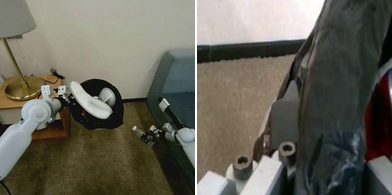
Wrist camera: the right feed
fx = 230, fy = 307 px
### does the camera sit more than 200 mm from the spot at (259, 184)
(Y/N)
N

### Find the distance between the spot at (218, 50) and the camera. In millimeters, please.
I'd say 660 mm.

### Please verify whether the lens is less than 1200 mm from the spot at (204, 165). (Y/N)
Y

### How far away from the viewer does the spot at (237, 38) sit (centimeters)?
Estimated at 66.2 cm.

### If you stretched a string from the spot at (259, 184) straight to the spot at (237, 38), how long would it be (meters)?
roughly 0.627 m

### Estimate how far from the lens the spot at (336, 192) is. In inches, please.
About 3.0 in.

